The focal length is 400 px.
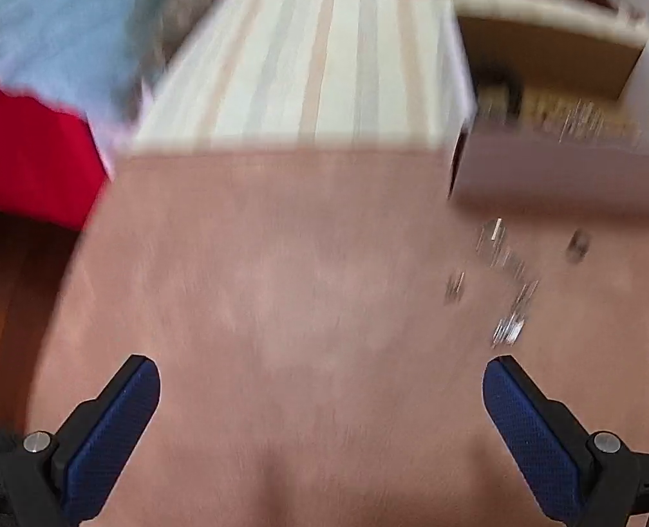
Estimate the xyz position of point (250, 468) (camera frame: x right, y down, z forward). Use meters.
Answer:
(-0.039, 0.110, 0.189)

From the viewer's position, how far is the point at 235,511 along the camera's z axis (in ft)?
0.59

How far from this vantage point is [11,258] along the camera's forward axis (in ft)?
2.61

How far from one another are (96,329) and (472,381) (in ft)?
0.77

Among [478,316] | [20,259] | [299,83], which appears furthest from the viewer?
[20,259]

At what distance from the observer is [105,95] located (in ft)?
1.07

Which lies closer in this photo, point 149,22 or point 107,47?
point 107,47

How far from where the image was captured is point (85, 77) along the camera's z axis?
0.988 feet

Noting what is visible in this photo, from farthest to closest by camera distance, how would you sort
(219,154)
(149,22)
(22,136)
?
1. (22,136)
2. (149,22)
3. (219,154)

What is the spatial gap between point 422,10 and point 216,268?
316 millimetres

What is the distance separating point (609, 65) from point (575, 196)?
0.439 ft

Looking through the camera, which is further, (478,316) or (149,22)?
(149,22)

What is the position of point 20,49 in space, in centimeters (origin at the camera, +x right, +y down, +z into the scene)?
(-29.9, -20.5, 25.8)

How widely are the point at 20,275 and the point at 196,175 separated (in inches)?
32.95

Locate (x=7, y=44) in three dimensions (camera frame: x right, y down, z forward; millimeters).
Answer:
(-315, -211, 249)

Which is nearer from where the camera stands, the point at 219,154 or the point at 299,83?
the point at 219,154

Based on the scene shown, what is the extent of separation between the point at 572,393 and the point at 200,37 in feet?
1.44

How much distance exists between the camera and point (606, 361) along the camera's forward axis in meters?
0.18

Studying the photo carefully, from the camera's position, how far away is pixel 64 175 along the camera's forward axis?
1.507 feet

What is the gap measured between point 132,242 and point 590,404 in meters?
0.31

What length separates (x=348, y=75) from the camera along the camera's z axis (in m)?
0.29

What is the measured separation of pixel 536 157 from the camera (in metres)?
0.19

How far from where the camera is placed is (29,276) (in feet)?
2.52
